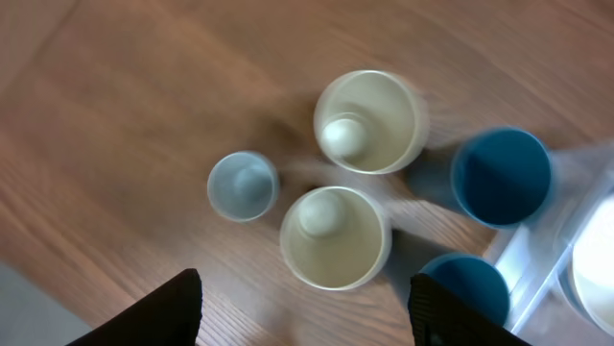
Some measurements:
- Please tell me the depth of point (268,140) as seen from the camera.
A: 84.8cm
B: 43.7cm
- B
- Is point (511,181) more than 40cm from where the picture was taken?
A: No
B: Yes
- A
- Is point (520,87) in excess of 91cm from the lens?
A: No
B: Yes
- A
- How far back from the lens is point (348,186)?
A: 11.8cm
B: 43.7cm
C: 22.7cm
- B
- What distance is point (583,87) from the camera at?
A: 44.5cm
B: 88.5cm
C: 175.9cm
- A
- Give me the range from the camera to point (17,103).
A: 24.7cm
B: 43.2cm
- B
